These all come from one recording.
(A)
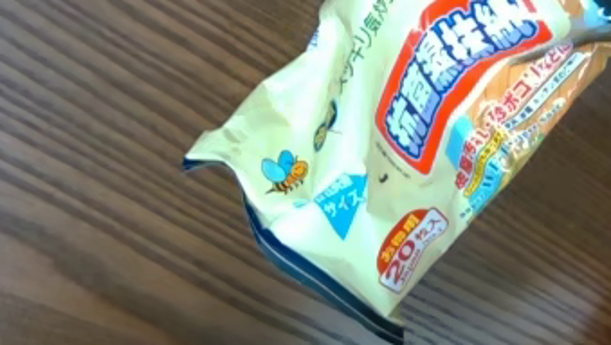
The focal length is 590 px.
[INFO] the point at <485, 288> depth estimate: 30.1 centimeters
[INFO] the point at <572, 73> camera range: 23.7 centimeters
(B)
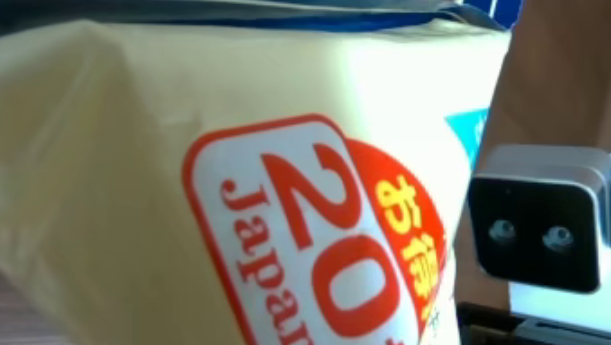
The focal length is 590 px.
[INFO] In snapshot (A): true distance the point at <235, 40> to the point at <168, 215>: 7.9 centimeters
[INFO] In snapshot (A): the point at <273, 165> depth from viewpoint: 21.1 centimeters
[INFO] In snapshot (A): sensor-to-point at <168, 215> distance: 25.5 centimeters
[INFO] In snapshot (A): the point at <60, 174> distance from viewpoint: 24.1 centimeters
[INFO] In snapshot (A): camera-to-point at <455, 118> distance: 24.2 centimeters
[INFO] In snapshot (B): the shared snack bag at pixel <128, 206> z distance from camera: 6.8 centimeters
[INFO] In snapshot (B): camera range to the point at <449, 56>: 9.8 centimeters
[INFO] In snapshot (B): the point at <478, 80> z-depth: 10.3 centimeters
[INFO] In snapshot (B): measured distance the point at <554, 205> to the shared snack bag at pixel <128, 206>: 13.3 centimeters
